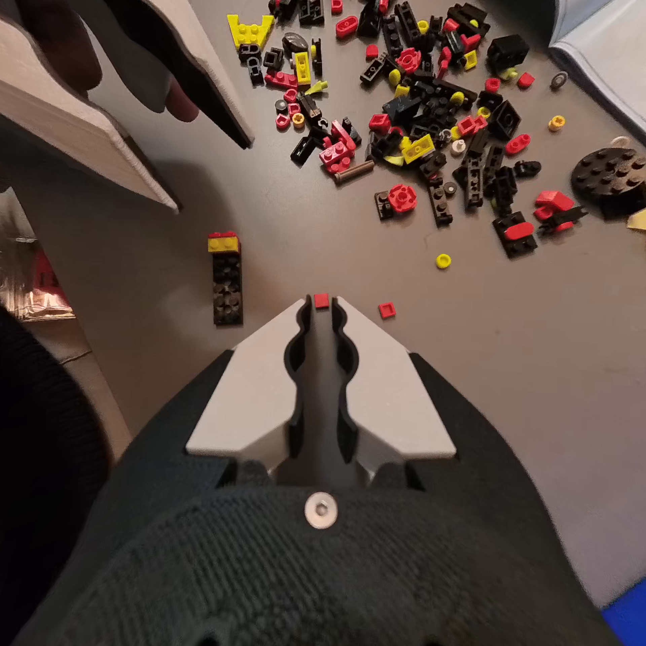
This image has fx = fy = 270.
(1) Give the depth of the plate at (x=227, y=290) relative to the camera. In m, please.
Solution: approximately 0.155 m
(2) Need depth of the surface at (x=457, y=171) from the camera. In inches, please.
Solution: approximately 6.4 in
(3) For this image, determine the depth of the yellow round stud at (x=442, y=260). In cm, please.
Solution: approximately 15.9 cm
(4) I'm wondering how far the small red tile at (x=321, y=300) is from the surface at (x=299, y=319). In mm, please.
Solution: approximately 41 mm
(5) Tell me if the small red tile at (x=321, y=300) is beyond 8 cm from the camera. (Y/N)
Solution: Y
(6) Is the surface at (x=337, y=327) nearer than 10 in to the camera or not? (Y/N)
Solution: Y
